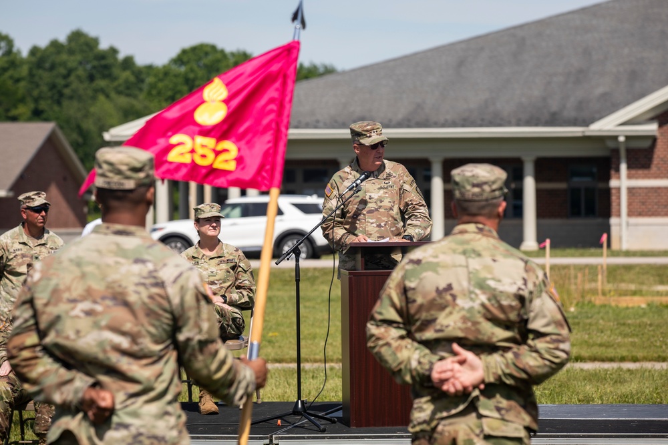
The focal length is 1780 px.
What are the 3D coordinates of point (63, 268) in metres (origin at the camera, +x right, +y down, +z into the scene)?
(-1.05, 0.18, 6.91)

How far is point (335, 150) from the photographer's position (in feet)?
187

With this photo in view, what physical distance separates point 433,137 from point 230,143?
45.3m

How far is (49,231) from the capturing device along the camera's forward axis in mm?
15961

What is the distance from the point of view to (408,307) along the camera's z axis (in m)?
7.50

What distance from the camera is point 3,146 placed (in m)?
78.4

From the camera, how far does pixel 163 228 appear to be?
47.9 m

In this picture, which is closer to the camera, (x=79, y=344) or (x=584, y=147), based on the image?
(x=79, y=344)

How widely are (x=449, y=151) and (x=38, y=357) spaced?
49350 millimetres

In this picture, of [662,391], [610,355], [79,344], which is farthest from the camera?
[610,355]

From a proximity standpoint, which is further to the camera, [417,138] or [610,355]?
[417,138]

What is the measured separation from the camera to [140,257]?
690 centimetres

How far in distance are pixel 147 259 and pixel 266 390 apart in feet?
39.8

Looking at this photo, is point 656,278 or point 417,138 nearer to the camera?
point 656,278

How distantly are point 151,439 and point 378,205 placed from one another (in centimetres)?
775

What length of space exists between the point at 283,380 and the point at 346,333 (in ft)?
22.7

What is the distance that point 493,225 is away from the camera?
7.62m

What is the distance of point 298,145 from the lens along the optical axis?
57.0 metres

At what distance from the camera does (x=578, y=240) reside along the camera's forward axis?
58.6 meters

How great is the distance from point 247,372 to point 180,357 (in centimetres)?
42

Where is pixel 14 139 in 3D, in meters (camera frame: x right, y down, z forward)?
(-14.29, -3.73, 79.69)

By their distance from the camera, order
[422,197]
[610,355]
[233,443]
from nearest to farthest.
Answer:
1. [233,443]
2. [422,197]
3. [610,355]

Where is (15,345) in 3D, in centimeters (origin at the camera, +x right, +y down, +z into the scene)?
(-127, 49, 709)
